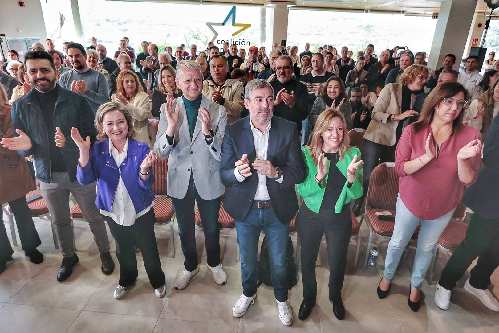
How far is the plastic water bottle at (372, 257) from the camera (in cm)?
279.9
